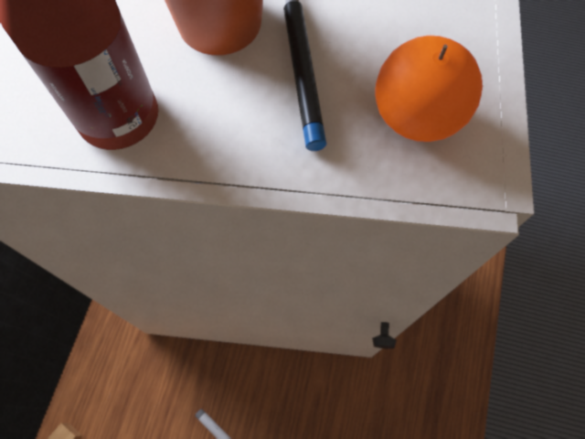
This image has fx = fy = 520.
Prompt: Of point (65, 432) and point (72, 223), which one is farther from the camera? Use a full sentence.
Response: Of point (72, 223) and point (65, 432), the more remote from the camera is point (65, 432).

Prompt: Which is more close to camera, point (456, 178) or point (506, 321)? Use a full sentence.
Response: Point (456, 178) and point (506, 321) differ in depth, and the closer of them is point (456, 178).

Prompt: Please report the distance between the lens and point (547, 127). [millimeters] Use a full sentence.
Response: From where the picture was taken, point (547, 127) is about 2027mm away.

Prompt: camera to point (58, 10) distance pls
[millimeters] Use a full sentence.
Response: From the lens, point (58, 10) is about 237mm away.

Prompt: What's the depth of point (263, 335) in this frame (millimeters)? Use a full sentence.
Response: The depth at point (263, 335) is 787mm.

